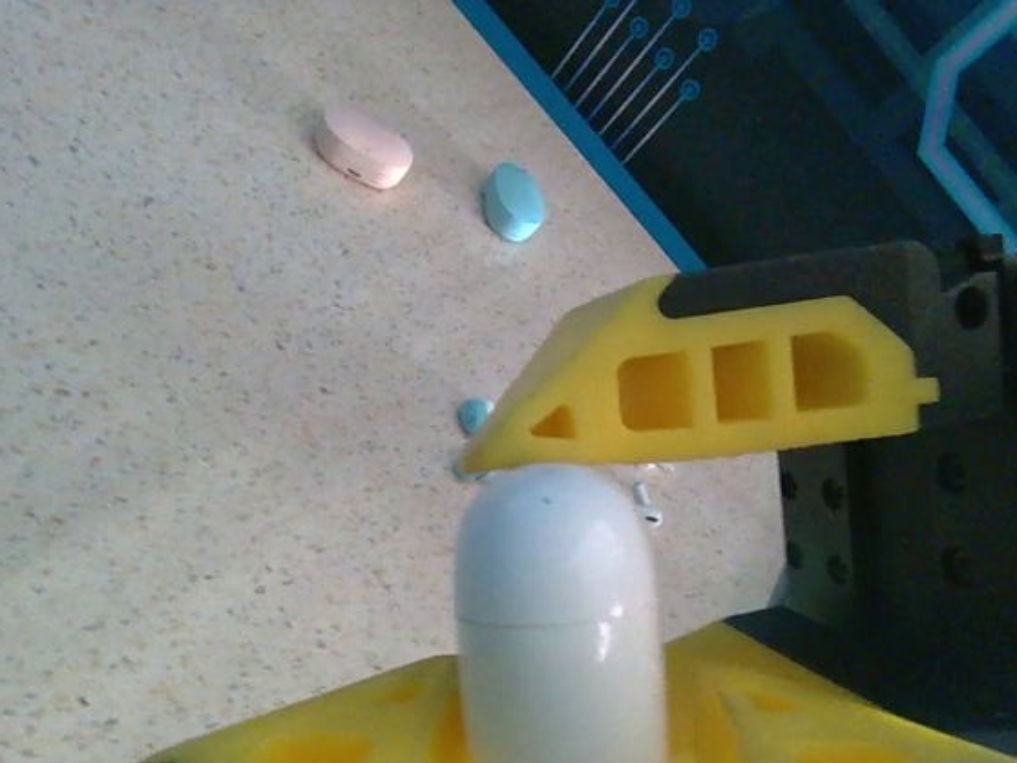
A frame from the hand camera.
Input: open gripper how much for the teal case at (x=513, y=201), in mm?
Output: around 50 millimeters
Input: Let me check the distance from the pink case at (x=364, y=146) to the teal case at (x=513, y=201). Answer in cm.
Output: around 11.2 centimeters
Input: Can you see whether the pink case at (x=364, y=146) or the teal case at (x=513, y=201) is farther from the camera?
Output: the teal case
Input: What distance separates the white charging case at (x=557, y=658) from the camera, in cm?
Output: around 6.4 centimeters
